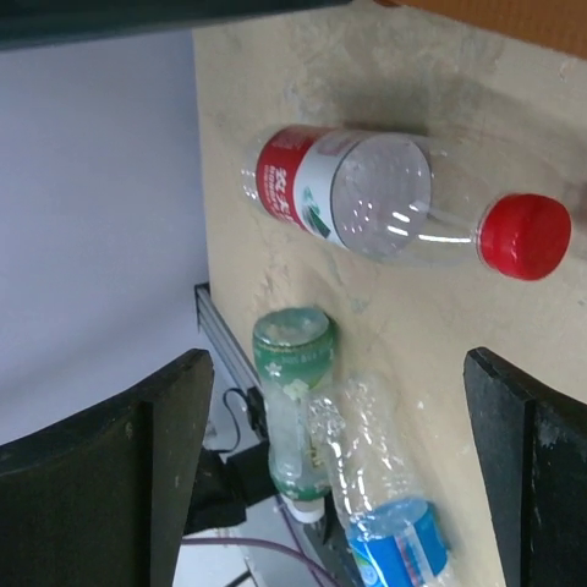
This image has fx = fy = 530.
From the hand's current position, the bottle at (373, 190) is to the right.
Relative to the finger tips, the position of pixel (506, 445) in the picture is lower.
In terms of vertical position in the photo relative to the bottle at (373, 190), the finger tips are further down.
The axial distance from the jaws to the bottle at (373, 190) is 11.6cm.
